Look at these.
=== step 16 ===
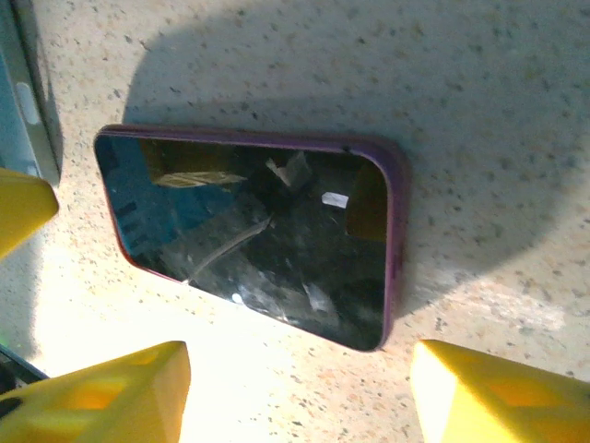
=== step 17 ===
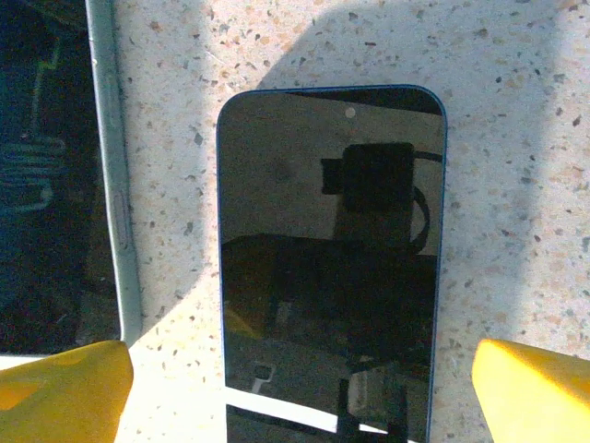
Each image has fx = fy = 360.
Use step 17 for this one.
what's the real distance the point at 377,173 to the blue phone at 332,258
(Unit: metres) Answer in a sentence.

I'd say 0.031 m.

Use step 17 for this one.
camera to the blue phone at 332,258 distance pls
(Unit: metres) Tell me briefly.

About 0.118 m from the camera.

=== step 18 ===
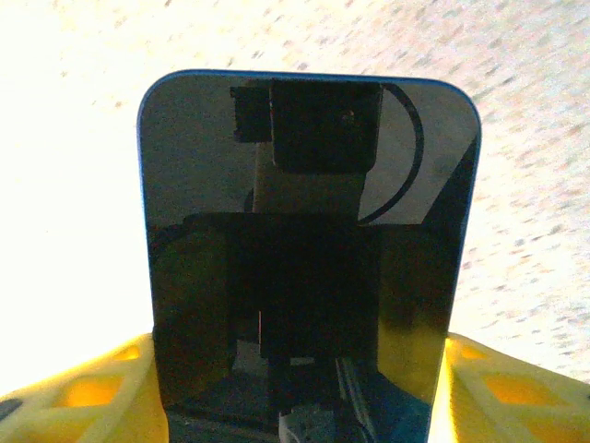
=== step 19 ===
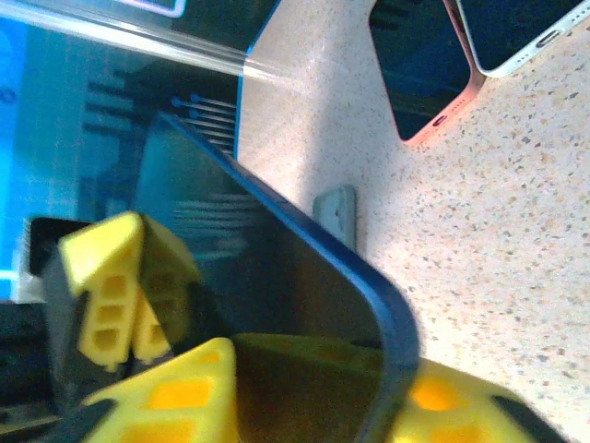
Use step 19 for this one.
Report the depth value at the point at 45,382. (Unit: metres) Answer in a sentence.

Its depth is about 0.158 m.

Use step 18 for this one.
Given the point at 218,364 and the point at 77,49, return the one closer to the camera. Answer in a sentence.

The point at 218,364 sits closer.

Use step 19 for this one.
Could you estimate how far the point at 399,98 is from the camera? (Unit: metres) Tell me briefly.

0.280 m from the camera.

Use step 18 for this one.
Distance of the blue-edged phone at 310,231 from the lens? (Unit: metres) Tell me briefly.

Depth: 0.082 m.

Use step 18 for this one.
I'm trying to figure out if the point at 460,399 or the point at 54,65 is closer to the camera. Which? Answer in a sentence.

That would be the point at 460,399.

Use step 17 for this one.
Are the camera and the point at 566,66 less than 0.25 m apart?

yes

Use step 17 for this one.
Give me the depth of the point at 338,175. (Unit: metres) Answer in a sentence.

It's 0.116 m away.

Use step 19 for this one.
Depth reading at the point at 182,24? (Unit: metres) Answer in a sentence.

Its depth is about 0.738 m.

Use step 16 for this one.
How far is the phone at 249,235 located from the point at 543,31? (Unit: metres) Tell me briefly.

Somewhere around 0.109 m.

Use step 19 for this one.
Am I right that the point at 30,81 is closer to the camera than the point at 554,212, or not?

no

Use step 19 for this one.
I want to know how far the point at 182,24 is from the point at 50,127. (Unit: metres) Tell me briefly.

Close to 0.333 m.

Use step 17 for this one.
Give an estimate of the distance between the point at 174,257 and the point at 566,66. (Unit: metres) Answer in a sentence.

That's roughly 0.143 m.

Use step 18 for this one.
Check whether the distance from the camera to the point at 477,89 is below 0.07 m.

no

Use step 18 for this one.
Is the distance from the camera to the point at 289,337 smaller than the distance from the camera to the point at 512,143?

yes

